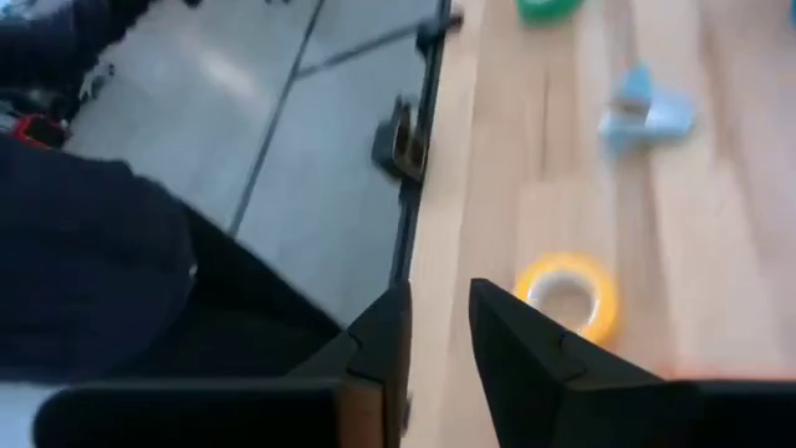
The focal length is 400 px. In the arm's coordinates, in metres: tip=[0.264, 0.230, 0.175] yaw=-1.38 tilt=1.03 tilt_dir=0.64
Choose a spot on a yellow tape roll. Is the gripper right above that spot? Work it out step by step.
Yellow tape roll: at (556, 268)
Going straight down, the gripper lands at: (592, 382)
Gap right in the image ≈ -0.003 m
Gap up in the image ≈ 0.066 m
Image right, in the arm's axes = (cos(yaw), sin(yaw)) = (cos(-1.38), sin(-1.38)) = (0.190, -0.982)
Image up, in the arm's axes = (-sin(yaw), cos(yaw)) = (0.982, 0.190)
Move = gap right * image right + gap up * image up = -0.003 * (0.190, -0.982) + 0.066 * (0.982, 0.190) = (0.064, 0.015) m
Target = tip + move = (0.264, 0.230) + (0.064, 0.015) = (0.328, 0.245) m
Length of the move = sqrt(0.064^2 + 0.015^2) = 0.066 m
Lined up (within 0.02 m)? 0.066 >= 0.02, so no
